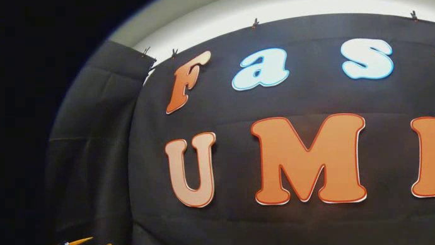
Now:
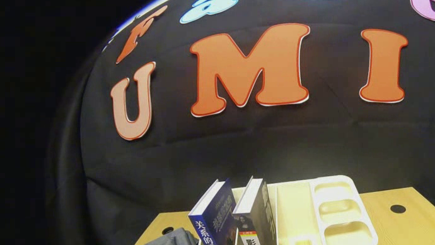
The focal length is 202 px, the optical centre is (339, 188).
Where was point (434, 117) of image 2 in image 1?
out of view
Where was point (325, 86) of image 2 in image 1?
[380, 183]
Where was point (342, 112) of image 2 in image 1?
[396, 207]
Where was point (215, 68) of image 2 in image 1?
[278, 157]
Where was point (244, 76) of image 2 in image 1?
[306, 170]
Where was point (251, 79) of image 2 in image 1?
[313, 175]
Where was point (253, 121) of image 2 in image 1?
[315, 215]
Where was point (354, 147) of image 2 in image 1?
[406, 237]
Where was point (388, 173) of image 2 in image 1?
out of view
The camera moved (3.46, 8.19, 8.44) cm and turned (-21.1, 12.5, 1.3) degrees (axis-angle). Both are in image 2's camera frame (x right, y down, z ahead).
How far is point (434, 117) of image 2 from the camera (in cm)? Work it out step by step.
In image 1: out of view, so can't triangulate
Depth ≈ 62.8 cm
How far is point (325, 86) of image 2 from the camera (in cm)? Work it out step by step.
In image 1: (380, 183)
Lens distortion: too large to triangulate
Depth ≈ 50.2 cm
